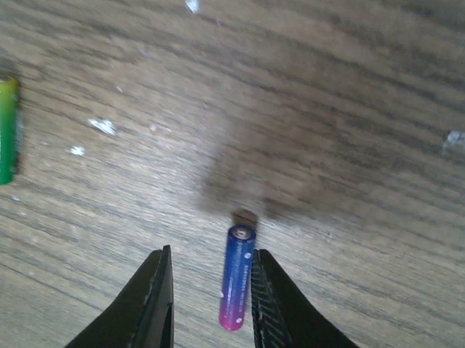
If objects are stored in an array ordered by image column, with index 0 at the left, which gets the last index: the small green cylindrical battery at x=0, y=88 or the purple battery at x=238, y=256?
the purple battery
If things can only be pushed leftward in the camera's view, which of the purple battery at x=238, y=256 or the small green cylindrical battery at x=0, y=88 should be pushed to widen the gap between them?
the small green cylindrical battery
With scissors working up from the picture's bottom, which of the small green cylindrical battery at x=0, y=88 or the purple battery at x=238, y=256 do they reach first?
the purple battery
